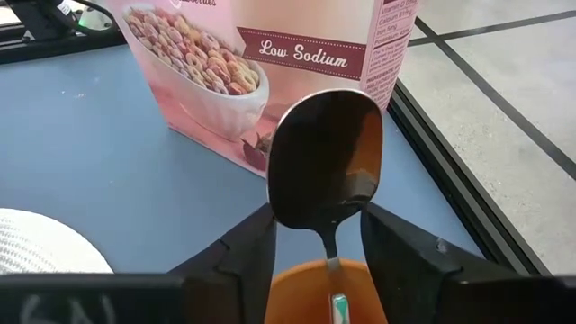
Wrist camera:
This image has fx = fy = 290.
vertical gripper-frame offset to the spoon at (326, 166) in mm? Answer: 18 millimeters up
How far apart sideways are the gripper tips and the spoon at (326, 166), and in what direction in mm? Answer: 3 millimeters to the right
